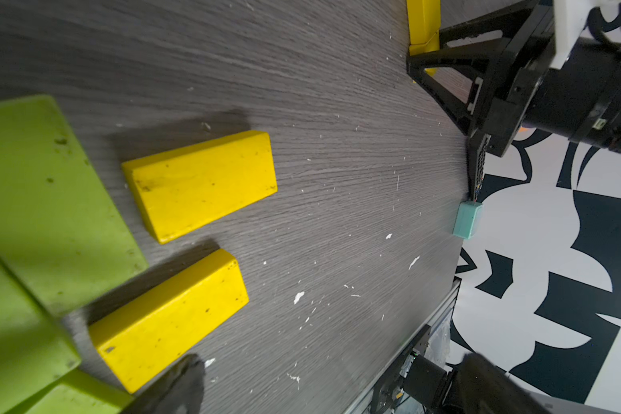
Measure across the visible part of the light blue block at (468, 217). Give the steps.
True span ≈ 6.7 cm
Endpoints: (463, 238), (472, 201)
Span in the image = √((472 − 463)² + (238 − 201)²) = 38 px
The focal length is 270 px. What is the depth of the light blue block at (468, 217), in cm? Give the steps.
Depth = focal length × true span / span in the image = 270 × 6.7 / 38 = 47.6 cm
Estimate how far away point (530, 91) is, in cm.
16.2
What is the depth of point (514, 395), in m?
0.068
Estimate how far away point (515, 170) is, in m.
0.583
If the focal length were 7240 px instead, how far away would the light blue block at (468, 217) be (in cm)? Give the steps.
Depth = focal length × true span / span in the image = 7240 × 6.7 / 38 = 1276.5 cm
